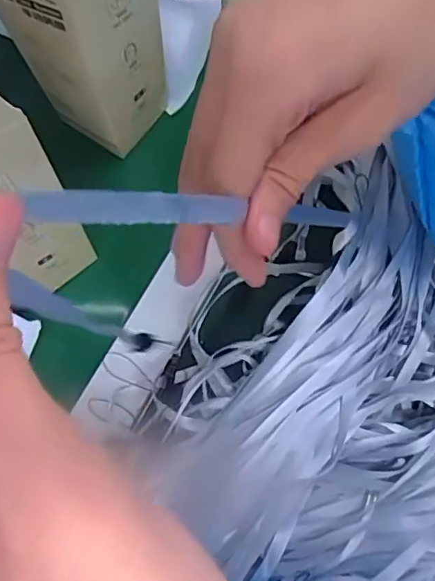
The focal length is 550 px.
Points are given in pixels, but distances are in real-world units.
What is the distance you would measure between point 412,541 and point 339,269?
0.514ft

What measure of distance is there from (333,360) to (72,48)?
0.786 ft

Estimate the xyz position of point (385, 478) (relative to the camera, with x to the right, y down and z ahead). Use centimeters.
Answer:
(9.7, 10.8, 30.5)

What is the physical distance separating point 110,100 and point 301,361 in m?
0.222

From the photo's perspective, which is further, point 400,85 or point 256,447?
point 256,447

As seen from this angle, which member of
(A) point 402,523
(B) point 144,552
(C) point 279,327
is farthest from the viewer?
(C) point 279,327

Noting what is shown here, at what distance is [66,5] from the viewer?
312mm

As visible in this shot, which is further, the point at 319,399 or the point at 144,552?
the point at 319,399

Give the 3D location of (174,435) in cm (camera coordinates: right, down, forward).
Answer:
(-2.5, 8.9, 33.5)

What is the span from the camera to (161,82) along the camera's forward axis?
418 mm

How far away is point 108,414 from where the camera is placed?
366 millimetres

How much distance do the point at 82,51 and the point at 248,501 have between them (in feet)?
0.926

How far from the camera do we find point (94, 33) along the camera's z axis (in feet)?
1.103

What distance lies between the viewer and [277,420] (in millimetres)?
314

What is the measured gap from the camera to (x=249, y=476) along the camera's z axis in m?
0.311

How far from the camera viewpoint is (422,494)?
0.973ft

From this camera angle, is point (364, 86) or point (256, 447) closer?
point (364, 86)

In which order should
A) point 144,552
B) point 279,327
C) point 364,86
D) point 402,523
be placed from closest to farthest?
point 144,552 → point 364,86 → point 402,523 → point 279,327

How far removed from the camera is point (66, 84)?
38.2 cm

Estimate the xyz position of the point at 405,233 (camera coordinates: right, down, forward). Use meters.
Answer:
(0.110, -0.032, 0.314)

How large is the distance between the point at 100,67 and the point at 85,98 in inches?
1.36

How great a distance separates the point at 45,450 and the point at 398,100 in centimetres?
14.7

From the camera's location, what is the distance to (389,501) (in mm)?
298
